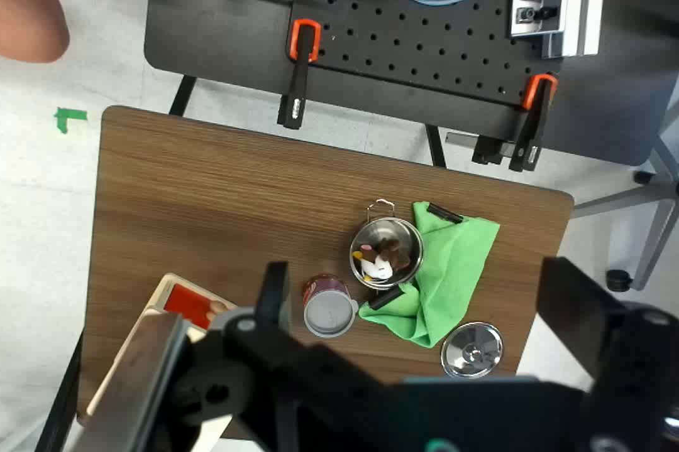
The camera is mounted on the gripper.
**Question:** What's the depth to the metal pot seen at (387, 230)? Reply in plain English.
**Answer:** Its depth is about 61.5cm.

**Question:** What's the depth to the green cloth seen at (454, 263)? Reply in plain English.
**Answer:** Its depth is about 64.0cm.

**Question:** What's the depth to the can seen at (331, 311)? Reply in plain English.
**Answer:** Its depth is about 60.1cm.

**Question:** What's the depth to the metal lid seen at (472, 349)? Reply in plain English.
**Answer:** Its depth is about 68.1cm.

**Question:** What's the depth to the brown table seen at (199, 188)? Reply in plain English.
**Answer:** Its depth is about 57.8cm.

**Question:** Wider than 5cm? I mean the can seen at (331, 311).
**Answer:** Yes

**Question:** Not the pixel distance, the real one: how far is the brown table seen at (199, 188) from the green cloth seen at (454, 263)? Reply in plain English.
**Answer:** Close to 35.5cm.

